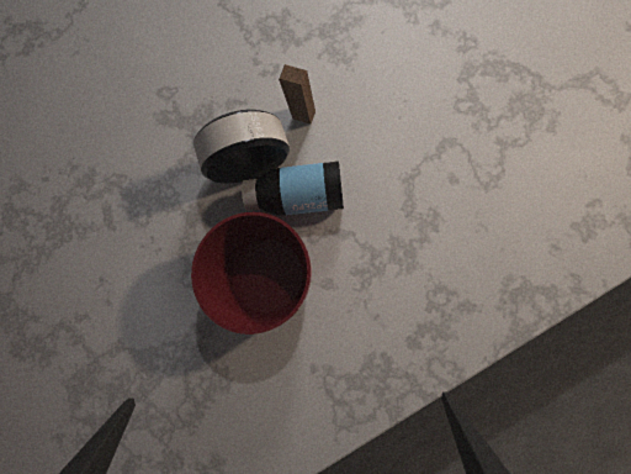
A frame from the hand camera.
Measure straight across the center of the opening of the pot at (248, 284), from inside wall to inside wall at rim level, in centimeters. 9.7
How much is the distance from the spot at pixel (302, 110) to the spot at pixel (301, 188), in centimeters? 8.4
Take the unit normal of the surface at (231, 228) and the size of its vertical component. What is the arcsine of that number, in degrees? 7
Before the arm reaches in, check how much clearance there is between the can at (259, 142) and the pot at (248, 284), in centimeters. 4.8
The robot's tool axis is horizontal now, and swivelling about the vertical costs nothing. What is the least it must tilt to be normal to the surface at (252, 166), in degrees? 0
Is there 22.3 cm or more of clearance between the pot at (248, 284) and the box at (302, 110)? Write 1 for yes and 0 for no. 0
